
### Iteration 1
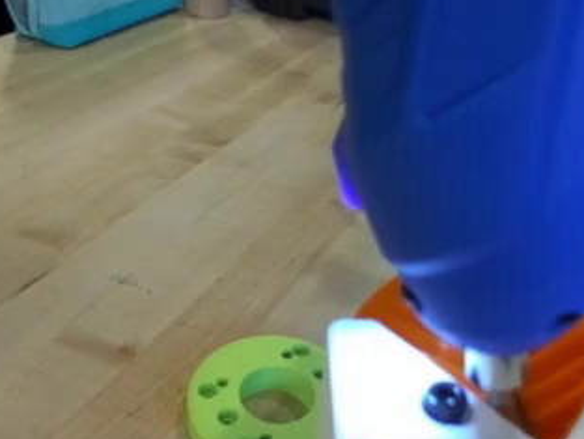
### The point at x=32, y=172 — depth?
That's 52.6 cm.


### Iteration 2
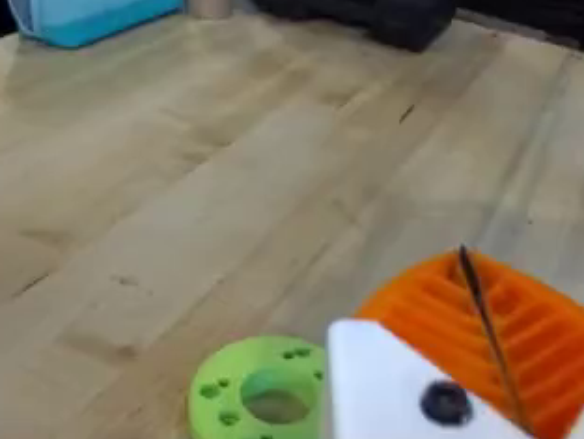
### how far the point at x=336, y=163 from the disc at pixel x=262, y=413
Approximately 28.0 cm.


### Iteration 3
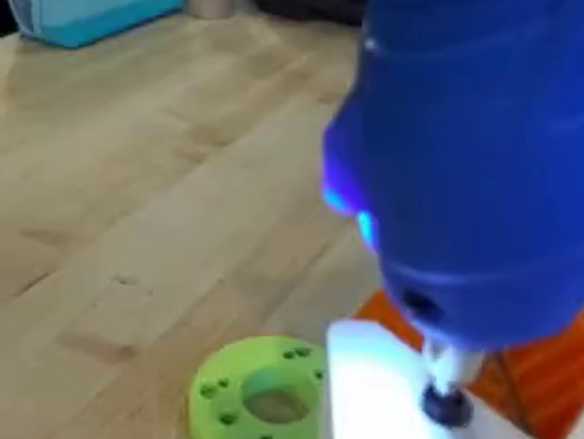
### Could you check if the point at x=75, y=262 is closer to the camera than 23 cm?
no

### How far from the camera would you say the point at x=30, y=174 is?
The camera is 52.4 cm from the point at x=30, y=174.

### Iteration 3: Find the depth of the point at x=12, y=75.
Approximately 66.9 cm.


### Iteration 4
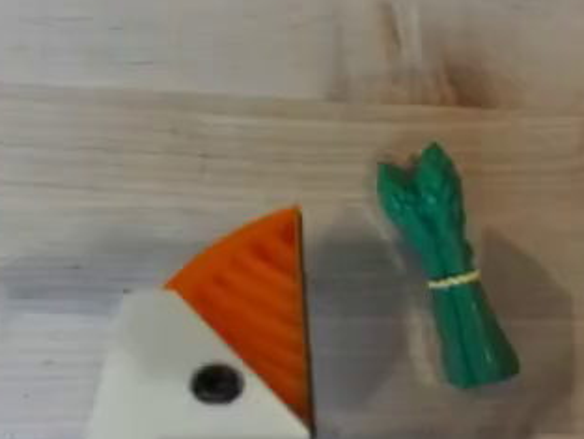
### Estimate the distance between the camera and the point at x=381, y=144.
Depth: 23.2 cm.

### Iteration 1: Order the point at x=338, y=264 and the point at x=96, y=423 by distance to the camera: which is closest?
The nearer one is the point at x=96, y=423.

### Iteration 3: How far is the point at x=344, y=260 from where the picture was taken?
I'd estimate 46.9 cm.

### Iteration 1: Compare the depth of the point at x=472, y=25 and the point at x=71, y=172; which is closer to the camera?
The point at x=472, y=25.

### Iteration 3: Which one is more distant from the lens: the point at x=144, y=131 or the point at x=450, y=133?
The point at x=144, y=131 lies farther out.

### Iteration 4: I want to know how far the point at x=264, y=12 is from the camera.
Roughly 22.8 cm.

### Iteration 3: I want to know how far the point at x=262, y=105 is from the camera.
66.4 cm or so.

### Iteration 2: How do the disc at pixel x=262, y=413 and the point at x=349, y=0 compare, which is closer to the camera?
I'd say the disc at pixel x=262, y=413.

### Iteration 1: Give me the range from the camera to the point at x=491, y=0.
Around 8.1 cm.

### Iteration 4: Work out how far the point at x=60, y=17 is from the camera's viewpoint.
The camera is 22.1 cm from the point at x=60, y=17.

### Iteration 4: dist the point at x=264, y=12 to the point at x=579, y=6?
Around 11.1 cm.

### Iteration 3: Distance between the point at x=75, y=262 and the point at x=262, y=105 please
About 28.5 cm.

